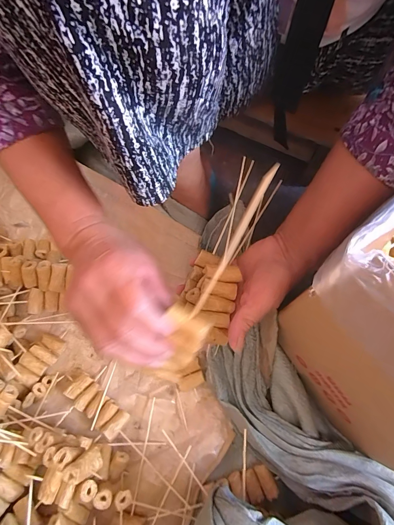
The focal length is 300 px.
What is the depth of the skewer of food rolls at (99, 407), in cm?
41.7
